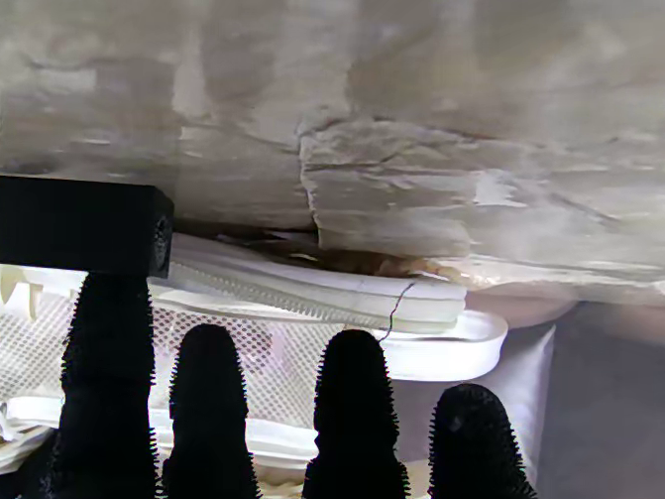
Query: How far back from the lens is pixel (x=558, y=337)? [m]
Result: 0.483 m.
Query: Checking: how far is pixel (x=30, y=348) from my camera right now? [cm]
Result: 23.1 cm.
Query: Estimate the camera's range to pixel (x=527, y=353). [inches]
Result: 19.1 in.
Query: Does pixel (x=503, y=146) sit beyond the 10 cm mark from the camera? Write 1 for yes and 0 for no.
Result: 0
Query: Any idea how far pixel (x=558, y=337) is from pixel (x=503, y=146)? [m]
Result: 0.454 m.
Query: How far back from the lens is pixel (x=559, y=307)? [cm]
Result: 49.1 cm.
